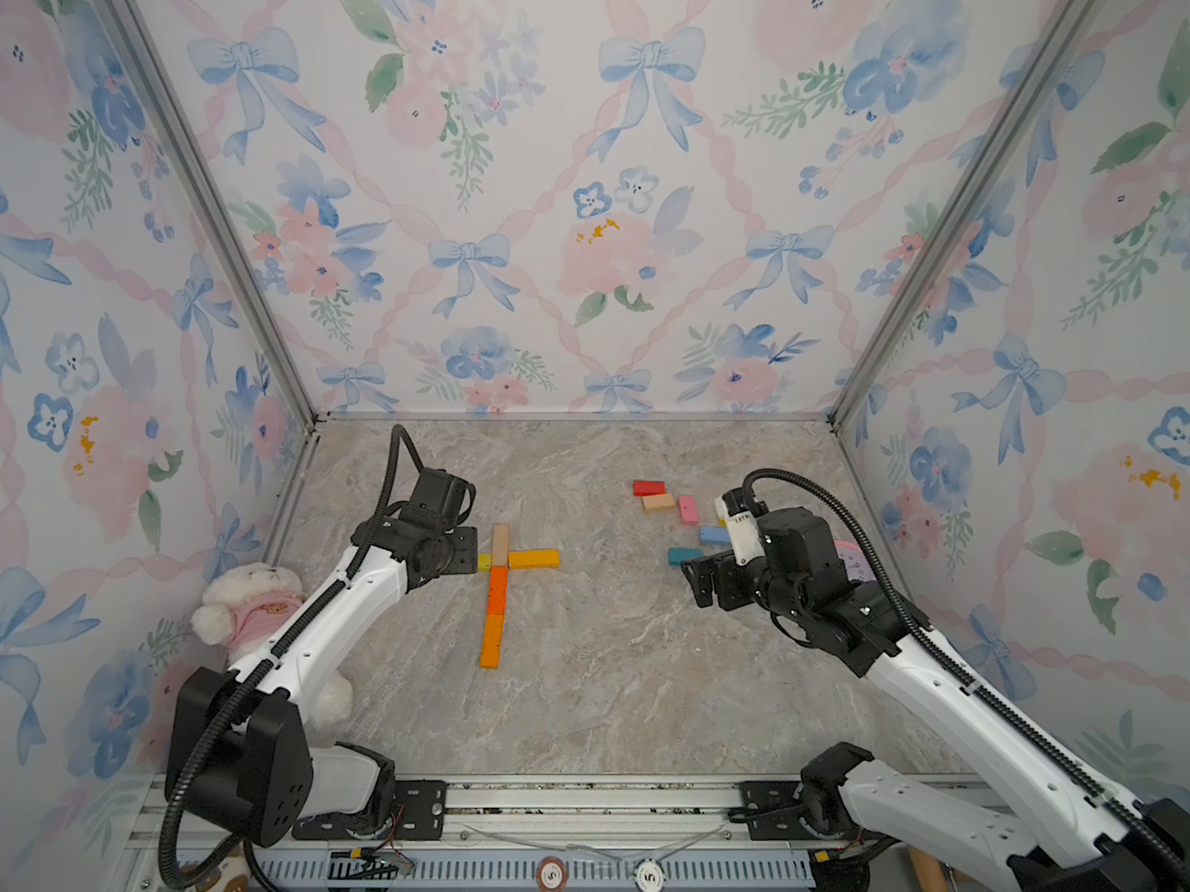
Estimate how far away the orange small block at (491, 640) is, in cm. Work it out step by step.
Physical span: about 8.8 cm
Opposite edges: (491, 612), (491, 668)
Span in pixels = 668 - 612 = 56 px
Focal length: about 560 px
Distance from the camera = focal length * physical span / span in pixels = 560 * 8.8 / 56 = 88.0 cm
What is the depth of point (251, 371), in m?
1.043
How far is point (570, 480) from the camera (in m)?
1.119
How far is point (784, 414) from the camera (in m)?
1.260
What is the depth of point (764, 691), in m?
0.864
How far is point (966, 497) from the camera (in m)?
0.898
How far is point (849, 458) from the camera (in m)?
1.218
